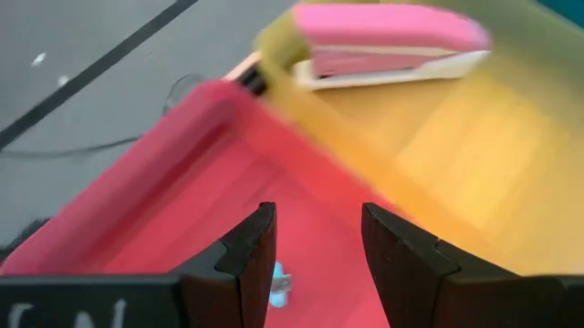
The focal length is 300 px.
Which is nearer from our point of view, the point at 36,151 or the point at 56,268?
the point at 56,268

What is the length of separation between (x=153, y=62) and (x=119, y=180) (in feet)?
4.23

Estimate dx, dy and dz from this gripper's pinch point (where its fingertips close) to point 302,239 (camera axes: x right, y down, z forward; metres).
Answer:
(-0.004, 0.039, 0.127)

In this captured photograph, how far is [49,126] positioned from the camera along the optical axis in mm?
1180

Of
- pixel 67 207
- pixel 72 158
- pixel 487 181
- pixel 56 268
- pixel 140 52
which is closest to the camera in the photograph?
pixel 67 207

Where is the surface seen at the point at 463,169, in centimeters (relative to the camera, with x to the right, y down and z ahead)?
(14.7, 0.3, 25.5)

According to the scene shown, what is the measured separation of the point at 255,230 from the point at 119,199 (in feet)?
0.56

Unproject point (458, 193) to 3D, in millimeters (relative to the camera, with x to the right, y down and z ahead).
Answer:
(139, 23, 248)

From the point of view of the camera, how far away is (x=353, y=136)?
19.9 centimetres

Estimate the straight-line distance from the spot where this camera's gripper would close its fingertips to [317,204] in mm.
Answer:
136

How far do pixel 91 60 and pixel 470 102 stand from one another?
1.52 metres

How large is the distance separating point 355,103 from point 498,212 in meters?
0.15

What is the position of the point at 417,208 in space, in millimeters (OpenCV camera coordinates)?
(86, 29, 206)

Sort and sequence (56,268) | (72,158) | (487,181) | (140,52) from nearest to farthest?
(56,268) < (487,181) < (72,158) < (140,52)

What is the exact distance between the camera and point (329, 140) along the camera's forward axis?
0.782ft

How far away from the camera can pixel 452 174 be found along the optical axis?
254mm

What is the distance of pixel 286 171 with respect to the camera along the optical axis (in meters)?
0.25

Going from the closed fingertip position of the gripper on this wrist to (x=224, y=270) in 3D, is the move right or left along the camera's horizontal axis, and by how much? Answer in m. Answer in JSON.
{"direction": "left", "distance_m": 0.024}

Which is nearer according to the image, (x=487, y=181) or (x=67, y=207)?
(x=67, y=207)

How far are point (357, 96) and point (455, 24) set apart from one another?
9.6cm

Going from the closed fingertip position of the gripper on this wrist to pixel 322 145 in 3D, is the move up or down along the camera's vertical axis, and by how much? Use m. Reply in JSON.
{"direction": "up", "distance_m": 0.038}

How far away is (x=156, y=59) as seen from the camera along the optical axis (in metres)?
1.29

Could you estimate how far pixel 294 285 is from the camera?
22.5 cm

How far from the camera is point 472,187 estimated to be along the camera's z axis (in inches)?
9.86

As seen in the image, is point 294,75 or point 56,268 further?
point 294,75

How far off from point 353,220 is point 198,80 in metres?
1.19

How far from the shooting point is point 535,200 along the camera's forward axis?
0.811 ft
